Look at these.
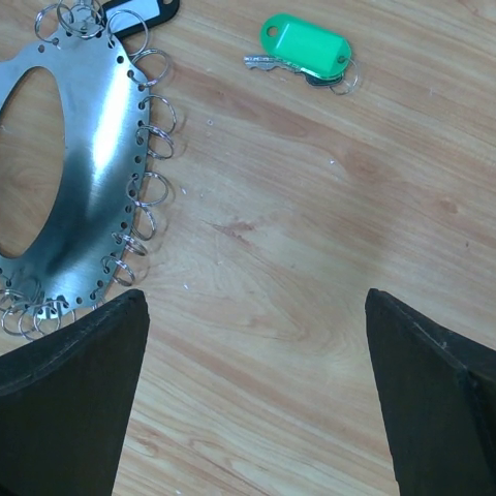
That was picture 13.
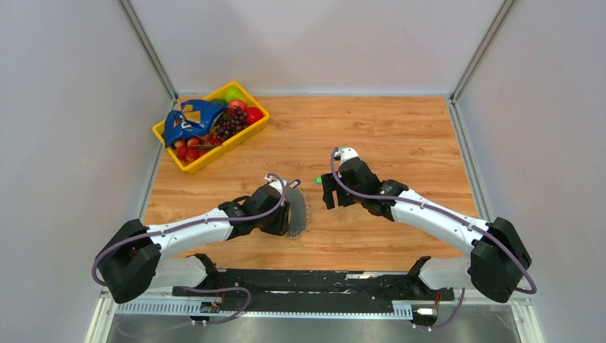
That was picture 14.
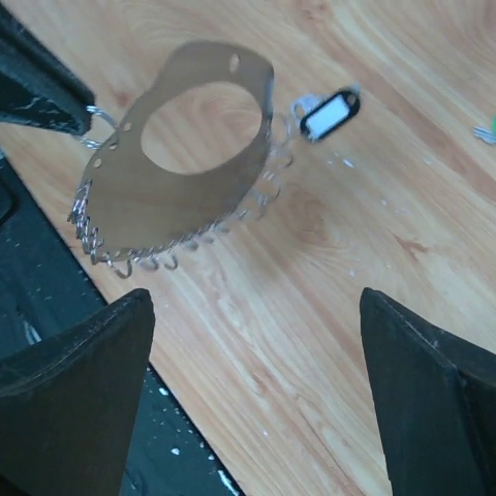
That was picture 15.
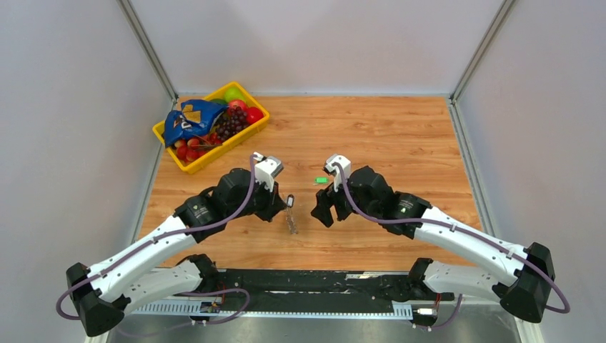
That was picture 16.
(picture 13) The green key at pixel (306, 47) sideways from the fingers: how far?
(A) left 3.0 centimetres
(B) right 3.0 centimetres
B
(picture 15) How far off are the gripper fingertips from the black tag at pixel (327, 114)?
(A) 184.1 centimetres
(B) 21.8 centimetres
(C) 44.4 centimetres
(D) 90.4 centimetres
B
